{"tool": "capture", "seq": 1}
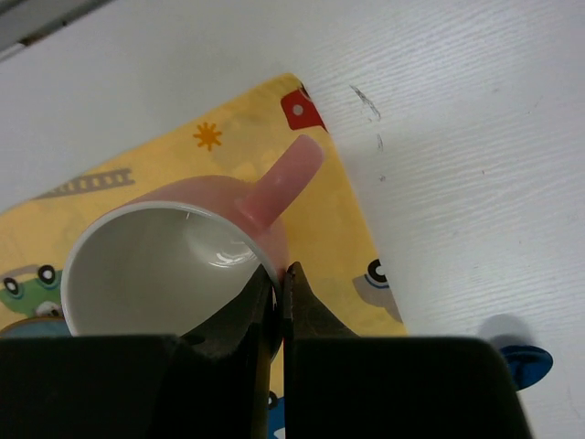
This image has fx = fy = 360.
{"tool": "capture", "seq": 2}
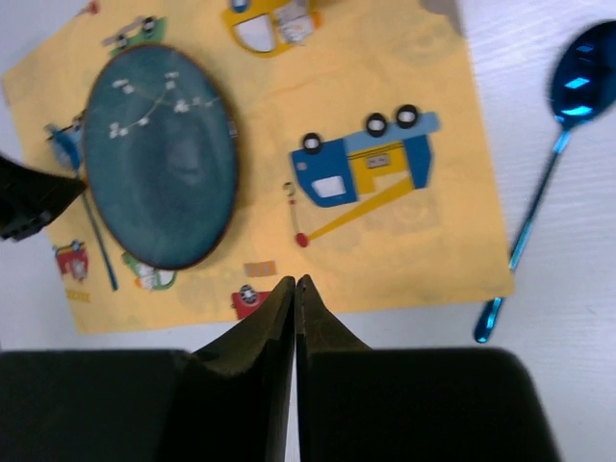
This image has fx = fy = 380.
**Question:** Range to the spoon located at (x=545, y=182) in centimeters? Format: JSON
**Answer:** {"value_cm": 23.8}

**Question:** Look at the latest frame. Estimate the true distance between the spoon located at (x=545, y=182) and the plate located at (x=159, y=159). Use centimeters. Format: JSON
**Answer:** {"value_cm": 33.9}

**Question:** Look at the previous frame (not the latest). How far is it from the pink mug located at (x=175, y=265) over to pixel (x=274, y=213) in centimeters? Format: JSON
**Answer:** {"value_cm": 7.6}

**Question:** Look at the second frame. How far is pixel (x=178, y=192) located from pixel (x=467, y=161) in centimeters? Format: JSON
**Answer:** {"value_cm": 26.9}

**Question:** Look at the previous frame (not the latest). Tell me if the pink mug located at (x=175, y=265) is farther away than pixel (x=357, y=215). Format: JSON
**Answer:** {"value": false}

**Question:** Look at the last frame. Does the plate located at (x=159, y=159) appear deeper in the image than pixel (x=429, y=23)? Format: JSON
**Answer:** {"value": true}

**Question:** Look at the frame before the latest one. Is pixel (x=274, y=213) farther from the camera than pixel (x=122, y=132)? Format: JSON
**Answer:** {"value": false}

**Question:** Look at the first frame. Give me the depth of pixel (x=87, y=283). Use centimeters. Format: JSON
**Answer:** {"value_cm": 14.2}

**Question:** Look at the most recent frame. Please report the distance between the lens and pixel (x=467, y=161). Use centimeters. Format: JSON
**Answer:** {"value_cm": 25.6}

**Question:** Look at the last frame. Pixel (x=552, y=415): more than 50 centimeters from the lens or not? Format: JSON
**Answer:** {"value": false}

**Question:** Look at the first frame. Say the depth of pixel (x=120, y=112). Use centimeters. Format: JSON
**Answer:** {"value_cm": 26.2}

